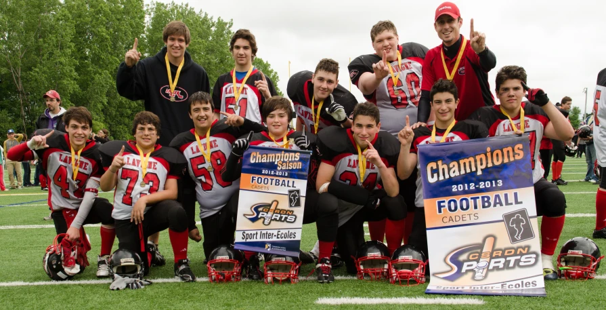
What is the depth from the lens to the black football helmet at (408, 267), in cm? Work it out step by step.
Opposite edges: (407, 244), (407, 285)
True span across the view ≈ 30.8 cm
Span in the image = 285 - 244 = 41 px
Focal length ≈ 470 px
Distance = focal length · true span / span in the image = 470 · 30.8 / 41 = 353.1 cm
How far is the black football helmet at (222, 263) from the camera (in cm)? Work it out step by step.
Opposite edges: (224, 245), (224, 281)
True span across the view ≈ 29.3 cm
Span in the image = 281 - 245 = 36 px
Distance = focal length · true span / span in the image = 470 · 29.3 / 36 = 382.5 cm
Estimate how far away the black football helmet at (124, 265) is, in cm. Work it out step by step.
Opposite edges: (108, 267), (144, 267)
True span across the view ≈ 28.3 cm
Span in the image = 144 - 108 = 36 px
Distance = focal length · true span / span in the image = 470 · 28.3 / 36 = 369.5 cm
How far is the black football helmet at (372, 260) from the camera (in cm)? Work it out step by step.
Opposite edges: (372, 240), (372, 280)
True span across the view ≈ 31.9 cm
Span in the image = 280 - 240 = 40 px
Distance = focal length · true span / span in the image = 470 · 31.9 / 40 = 374.8 cm
